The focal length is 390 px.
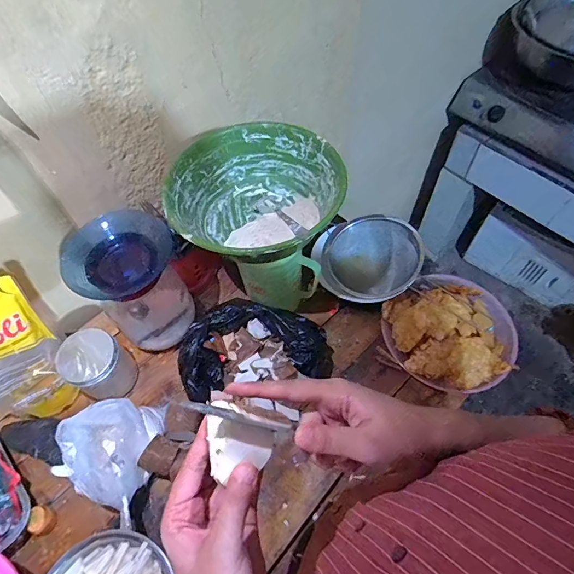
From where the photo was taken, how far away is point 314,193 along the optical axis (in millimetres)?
600

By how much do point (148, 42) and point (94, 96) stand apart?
0.338 ft

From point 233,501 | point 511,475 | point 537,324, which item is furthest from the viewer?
point 537,324

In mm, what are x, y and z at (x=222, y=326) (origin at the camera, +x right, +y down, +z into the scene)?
(-103, 64, 638)

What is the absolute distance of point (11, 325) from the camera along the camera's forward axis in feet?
1.71

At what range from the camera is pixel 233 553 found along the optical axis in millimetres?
243

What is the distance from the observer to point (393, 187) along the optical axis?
1.71m

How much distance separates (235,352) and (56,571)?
1.144ft

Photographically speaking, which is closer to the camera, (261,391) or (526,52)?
(261,391)

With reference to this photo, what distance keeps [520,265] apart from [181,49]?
151.2 centimetres

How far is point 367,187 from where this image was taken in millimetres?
1769

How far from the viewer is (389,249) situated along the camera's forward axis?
2.483 ft

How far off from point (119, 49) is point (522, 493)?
26.56 inches

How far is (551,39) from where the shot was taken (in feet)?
3.78

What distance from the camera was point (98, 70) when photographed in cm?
52.0

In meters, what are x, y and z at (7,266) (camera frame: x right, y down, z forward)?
(-0.425, -0.032, 0.601)

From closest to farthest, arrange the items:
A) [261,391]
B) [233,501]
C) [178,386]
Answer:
[233,501] < [261,391] < [178,386]

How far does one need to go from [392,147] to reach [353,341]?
112.1 cm

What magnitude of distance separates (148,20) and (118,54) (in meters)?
0.06

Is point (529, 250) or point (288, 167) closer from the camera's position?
point (288, 167)

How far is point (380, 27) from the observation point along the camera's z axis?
1.40m

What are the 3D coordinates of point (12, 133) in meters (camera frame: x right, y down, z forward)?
(-0.346, -0.193, 0.499)
